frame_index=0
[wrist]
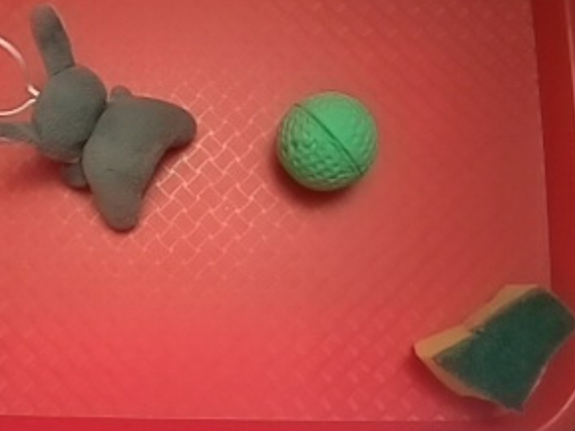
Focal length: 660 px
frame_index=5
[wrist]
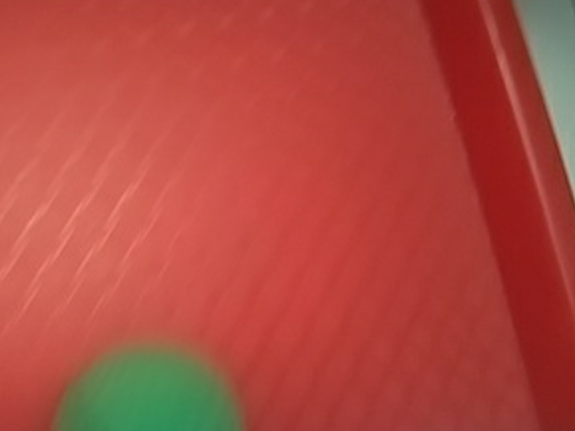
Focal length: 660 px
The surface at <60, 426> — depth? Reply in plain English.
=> I'd estimate 162 mm.
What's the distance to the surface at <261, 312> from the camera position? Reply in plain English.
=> The depth is 186 mm.
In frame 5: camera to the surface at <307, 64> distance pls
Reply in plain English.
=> The camera is 205 mm from the surface at <307, 64>.
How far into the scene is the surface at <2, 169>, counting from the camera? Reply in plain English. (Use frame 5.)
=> It's 170 mm away.
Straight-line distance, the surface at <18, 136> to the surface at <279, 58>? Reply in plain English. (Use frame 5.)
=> My estimate is 80 mm.
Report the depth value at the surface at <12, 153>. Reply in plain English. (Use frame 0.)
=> Its depth is about 296 mm.
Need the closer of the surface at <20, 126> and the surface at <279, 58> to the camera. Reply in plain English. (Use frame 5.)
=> The surface at <20, 126> is closer to the camera.
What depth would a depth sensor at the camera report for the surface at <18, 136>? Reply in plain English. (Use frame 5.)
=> The depth is 173 mm.
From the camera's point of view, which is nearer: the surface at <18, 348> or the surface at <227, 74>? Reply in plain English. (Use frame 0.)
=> The nearer one is the surface at <18, 348>.
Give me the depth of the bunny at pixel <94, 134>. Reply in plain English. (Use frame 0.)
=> The bunny at pixel <94, 134> sits about 288 mm away.
